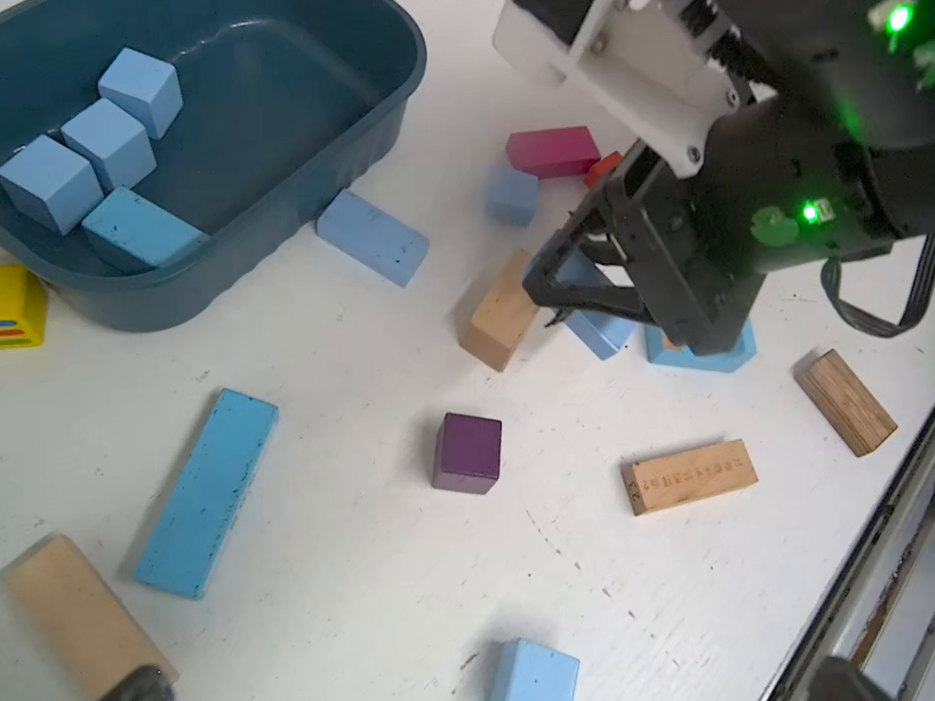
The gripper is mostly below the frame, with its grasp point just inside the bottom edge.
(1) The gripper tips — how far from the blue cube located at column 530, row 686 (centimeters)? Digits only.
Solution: 20
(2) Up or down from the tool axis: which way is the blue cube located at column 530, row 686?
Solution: down
